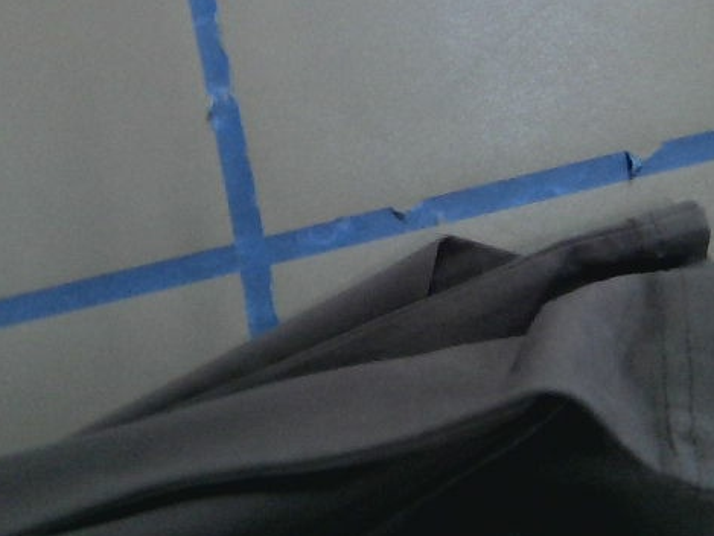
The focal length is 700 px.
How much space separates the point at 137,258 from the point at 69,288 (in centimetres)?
2.4

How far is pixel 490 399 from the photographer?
198mm

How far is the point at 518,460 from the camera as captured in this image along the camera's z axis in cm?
20.1

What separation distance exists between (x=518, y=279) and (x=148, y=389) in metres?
0.12

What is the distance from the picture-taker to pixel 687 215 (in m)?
0.22

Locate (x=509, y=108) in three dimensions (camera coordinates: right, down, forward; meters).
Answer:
(0.051, -0.054, 0.235)

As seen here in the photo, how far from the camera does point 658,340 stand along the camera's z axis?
20.0cm

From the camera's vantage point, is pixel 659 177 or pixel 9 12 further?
pixel 9 12

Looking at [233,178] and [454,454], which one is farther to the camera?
[233,178]

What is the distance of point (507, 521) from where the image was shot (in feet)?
0.66

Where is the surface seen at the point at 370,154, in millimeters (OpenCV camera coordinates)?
(5, -38, 234)

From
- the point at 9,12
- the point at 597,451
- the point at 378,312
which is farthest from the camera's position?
the point at 9,12

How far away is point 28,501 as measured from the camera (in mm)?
210

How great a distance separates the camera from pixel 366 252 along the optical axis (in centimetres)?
22.6

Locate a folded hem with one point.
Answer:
[705, 386]

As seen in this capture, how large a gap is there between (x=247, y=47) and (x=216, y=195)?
57 mm

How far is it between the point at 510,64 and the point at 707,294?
9.9 cm

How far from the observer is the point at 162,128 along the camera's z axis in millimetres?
246
